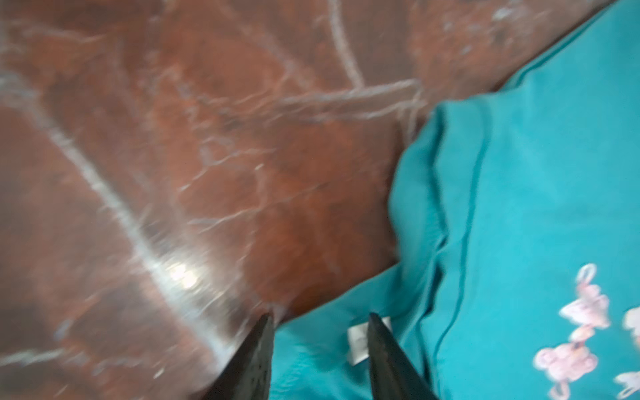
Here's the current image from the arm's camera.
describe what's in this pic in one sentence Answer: A teal piece of fabric with a pink and white print and a small white tag lies on a shiny reddish-brown marbled surface, with two dark gripper fingertips at the bottom edge.
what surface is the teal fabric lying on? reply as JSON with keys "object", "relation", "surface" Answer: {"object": "teal fabric", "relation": "on", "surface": "reddish-brown marbled surface"}
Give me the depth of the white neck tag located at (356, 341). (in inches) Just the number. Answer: 4
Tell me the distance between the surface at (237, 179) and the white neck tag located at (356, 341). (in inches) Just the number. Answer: 3
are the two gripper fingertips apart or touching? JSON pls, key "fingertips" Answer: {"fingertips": "apart"}
